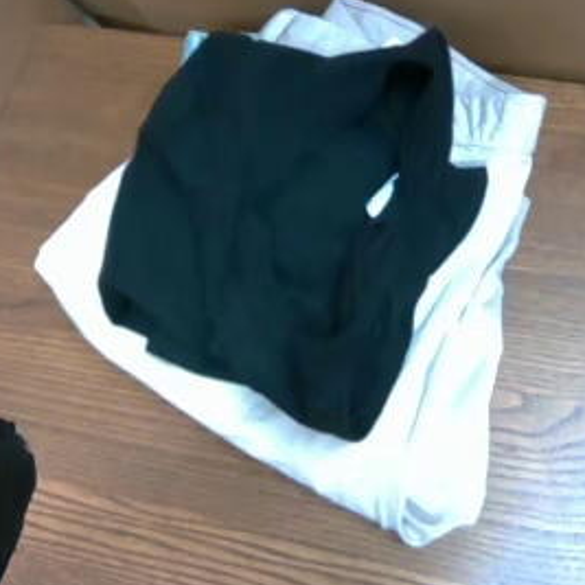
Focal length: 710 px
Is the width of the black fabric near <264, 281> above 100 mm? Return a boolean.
True
